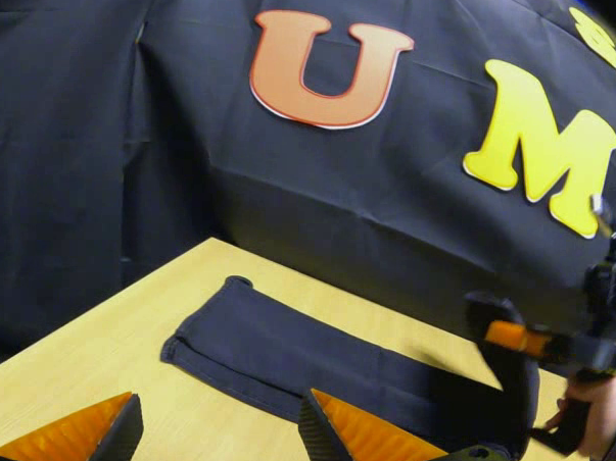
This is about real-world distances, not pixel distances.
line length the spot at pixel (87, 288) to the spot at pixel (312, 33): 877 millimetres
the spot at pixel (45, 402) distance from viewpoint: 209 millimetres
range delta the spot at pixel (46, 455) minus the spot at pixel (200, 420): -225 millimetres
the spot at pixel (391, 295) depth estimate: 675 millimetres
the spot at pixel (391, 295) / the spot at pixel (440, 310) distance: 121 millimetres
